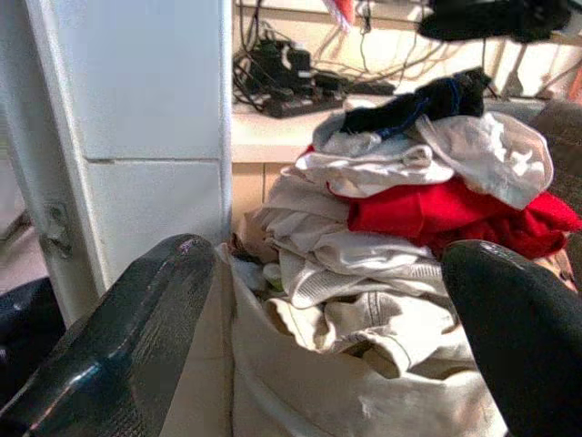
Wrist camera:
am i right that the spot at pixel x=515, y=182 is further from camera than the spot at pixel x=498, y=359 Answer: yes
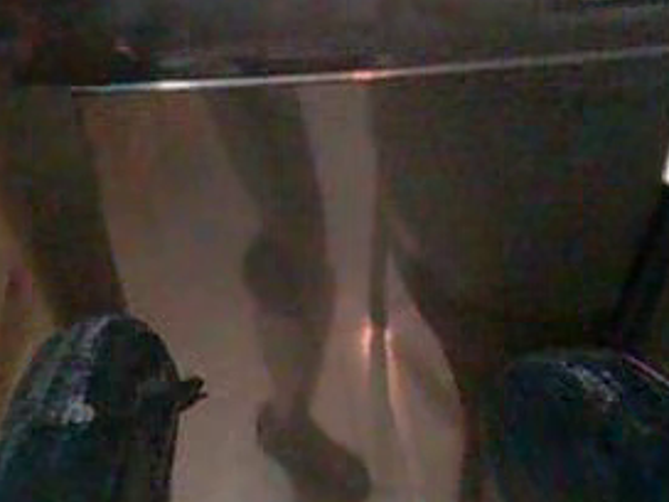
am i right that the spot at pixel x=665, y=426 is further from camera than the spot at pixel x=345, y=75 Answer: no
